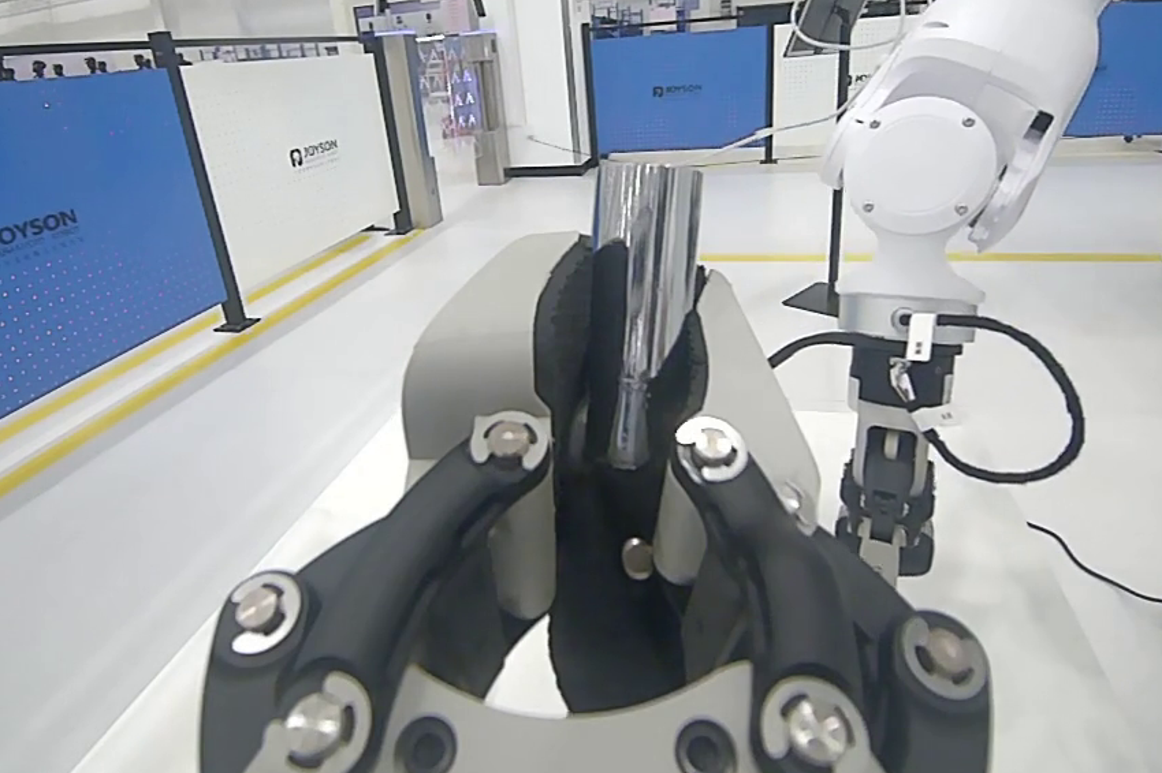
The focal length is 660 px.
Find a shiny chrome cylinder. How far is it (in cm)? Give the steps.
Pixel: (648, 206)
Edges: (627, 467), (651, 162)
Size in pixels = sqrt((651 - 627)^2 + (467 - 162)^2) = 306 px
Real size ≈ 5.0 cm
Distance = focal length * real size / size in pixels = 660 * 5.0 / 306 = 10.8 cm
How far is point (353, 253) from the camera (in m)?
3.68
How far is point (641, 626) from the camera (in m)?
0.11
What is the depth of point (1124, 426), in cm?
163.0
